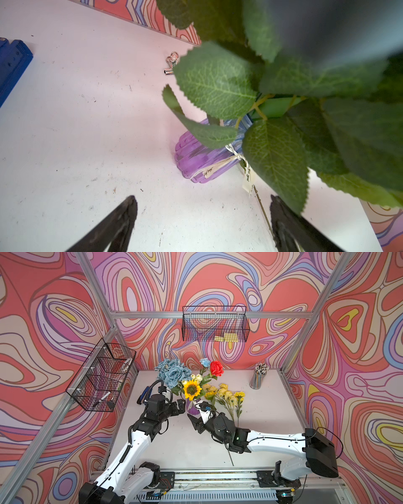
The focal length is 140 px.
Would you say the surface at <130, 242> is behind the surface at <94, 53>, depth-wise, from the camera's view?
Answer: No.
Check which of the surface at <186, 242> and the surface at <251, 159> is farther from the camera. Tell me briefly.
Answer: Farther: the surface at <186, 242>
The surface at <146, 102> closer than 40 cm to the lens?
Answer: Yes.
